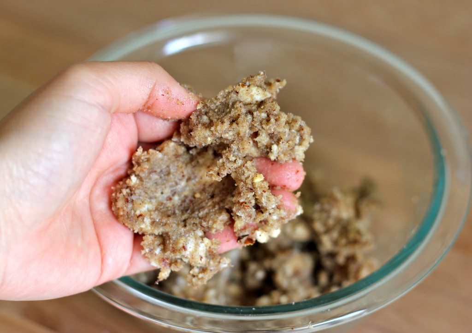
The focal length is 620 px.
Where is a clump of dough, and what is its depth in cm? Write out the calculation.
Location: (212, 179)
Opposite edges: (145, 255), (283, 81)
Span in the image = √((283 − 145)² + (255 − 81)²) = 222 px
Actual span ≈ 8.2 cm
Depth = focal length × actual span / span in the image = 620 × 8.2 / 222 = 22.9 cm
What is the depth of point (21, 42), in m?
0.350
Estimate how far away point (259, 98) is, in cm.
22.3
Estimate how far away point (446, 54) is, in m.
0.349
